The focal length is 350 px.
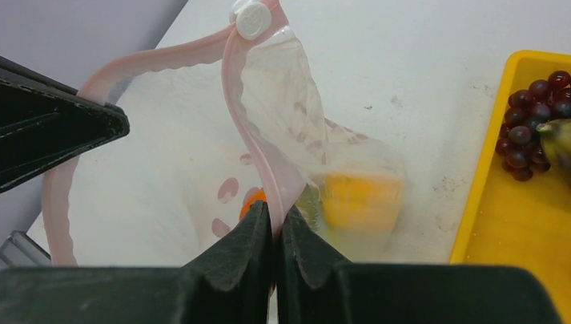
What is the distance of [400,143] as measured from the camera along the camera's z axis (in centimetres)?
46.2

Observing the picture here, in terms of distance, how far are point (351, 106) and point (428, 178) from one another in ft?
0.491

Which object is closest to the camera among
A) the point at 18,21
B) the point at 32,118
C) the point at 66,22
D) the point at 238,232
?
the point at 238,232

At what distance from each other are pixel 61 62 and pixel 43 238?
0.297 meters

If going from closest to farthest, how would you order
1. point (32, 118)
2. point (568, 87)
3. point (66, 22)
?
1. point (32, 118)
2. point (568, 87)
3. point (66, 22)

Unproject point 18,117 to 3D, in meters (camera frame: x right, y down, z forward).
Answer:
(-0.128, -0.021, 0.163)

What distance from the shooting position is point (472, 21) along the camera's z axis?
506 mm

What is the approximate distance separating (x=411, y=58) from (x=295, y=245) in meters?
0.486

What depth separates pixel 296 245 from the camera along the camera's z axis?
0.305 feet

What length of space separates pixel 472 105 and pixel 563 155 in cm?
16.1

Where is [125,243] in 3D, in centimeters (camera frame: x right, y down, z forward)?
(-20.5, 10.4, 44.0)

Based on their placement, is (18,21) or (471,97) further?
(18,21)

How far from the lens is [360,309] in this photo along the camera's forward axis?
1.29 inches

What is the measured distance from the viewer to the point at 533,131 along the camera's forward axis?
0.362 m

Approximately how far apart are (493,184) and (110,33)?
0.648 metres

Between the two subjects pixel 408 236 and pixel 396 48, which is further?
pixel 396 48

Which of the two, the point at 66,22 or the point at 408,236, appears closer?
the point at 408,236

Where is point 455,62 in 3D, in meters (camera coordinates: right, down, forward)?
(0.237, -0.139, 0.487)

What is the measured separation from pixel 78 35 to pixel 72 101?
495 mm

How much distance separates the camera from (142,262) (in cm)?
44.0

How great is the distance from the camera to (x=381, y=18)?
55.5 cm

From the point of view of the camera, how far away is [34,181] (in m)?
0.598

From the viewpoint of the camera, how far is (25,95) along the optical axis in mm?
160
